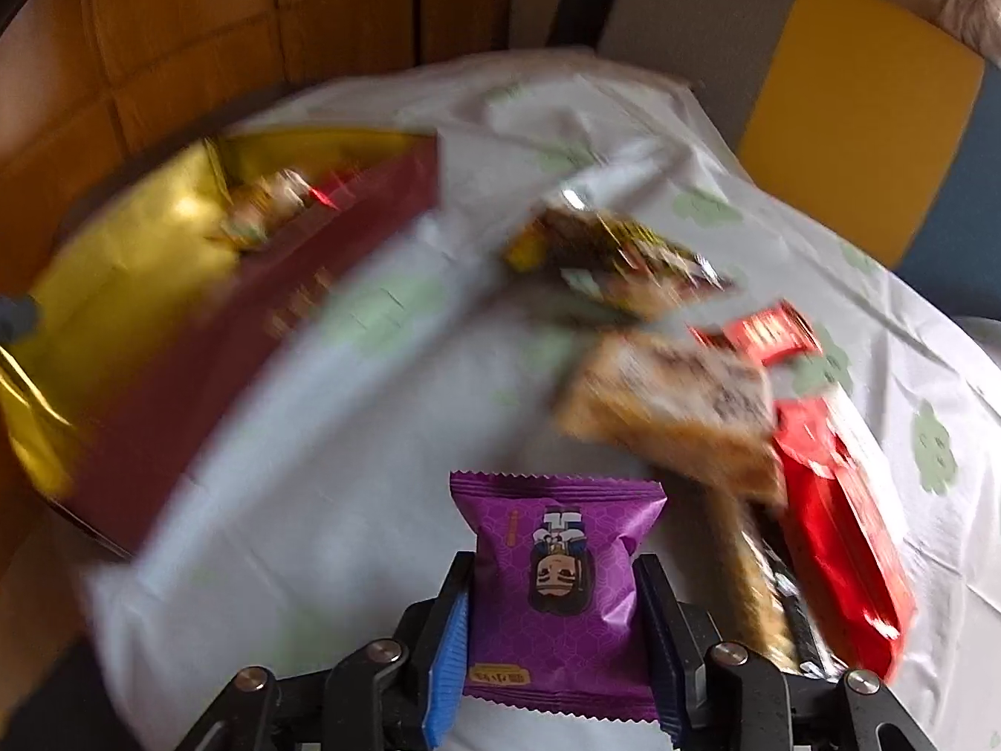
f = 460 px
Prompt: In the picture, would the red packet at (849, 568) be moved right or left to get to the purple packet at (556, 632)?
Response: left

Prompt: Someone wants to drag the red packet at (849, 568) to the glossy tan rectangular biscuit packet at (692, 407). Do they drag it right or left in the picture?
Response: left

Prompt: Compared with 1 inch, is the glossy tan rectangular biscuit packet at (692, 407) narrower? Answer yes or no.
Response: No.

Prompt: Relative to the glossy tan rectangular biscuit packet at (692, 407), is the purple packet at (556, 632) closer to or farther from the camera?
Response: closer

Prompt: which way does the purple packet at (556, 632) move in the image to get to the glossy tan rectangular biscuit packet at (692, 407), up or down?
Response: up

